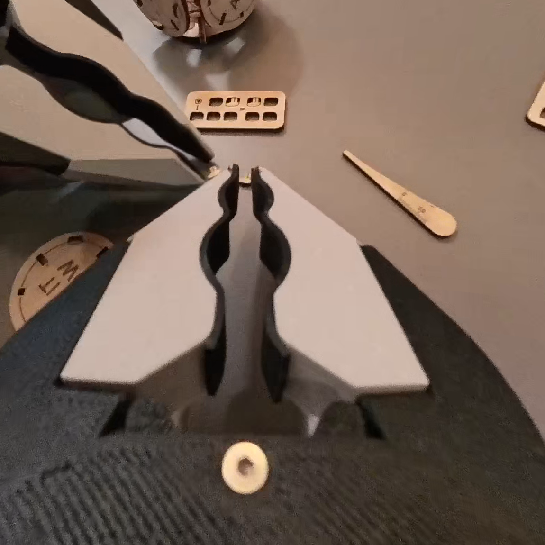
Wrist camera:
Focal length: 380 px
Point 149,347 appears at a camera distance of 7.2 centimetres.
Of point 444,112 and point 99,47, the one farther from the camera is point 444,112.
Out of point 466,267 and point 66,35, closest to the camera is point 66,35.
Taking depth into account, point 466,267 and point 66,35 are 18.6 centimetres apart.
The camera sees point 174,112 at a depth of 15.5 centimetres.
The segment joining point 444,112 and point 509,182 has a length of 4.6 centimetres.
The camera depth at point 509,182 is 17.6 centimetres.
Measured point to point, point 99,47 and point 174,112 are 3.9 centimetres apart.
